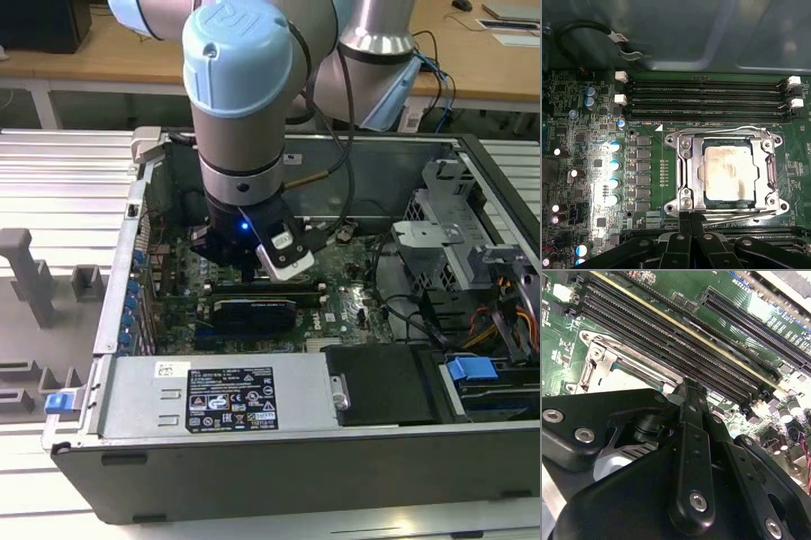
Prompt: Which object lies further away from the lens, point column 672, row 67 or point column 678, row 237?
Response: point column 672, row 67

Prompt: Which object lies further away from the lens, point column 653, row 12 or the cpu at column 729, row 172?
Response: the cpu at column 729, row 172

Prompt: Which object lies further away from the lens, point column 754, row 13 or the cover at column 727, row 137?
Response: the cover at column 727, row 137

